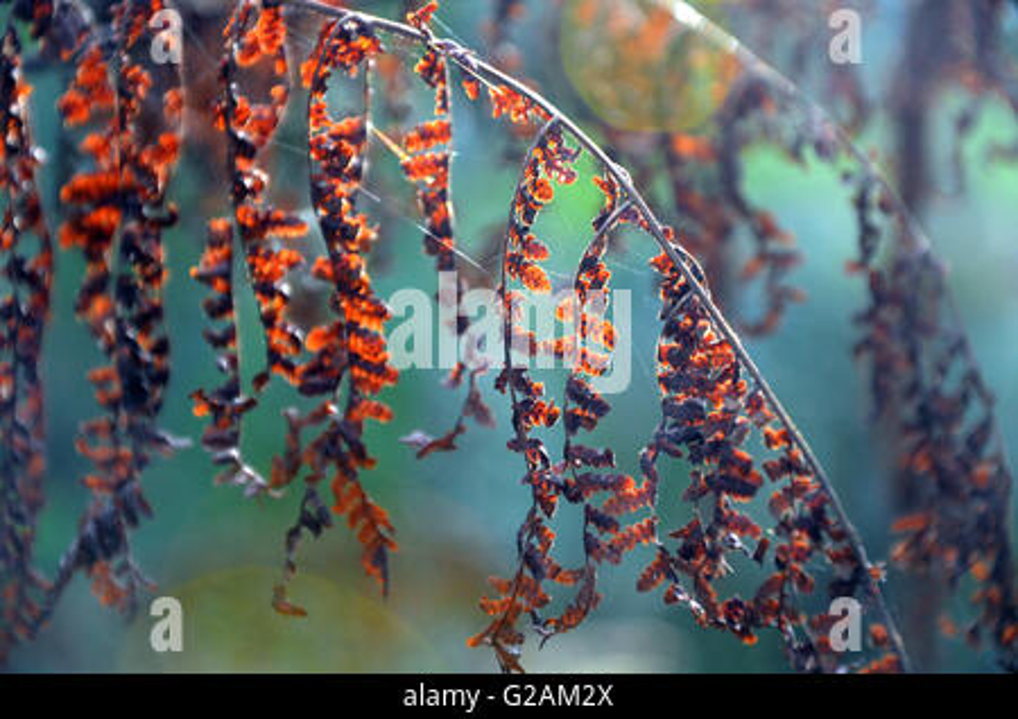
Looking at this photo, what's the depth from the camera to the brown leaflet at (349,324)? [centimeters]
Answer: 21.9 cm
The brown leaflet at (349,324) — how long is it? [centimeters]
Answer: 9.0 cm
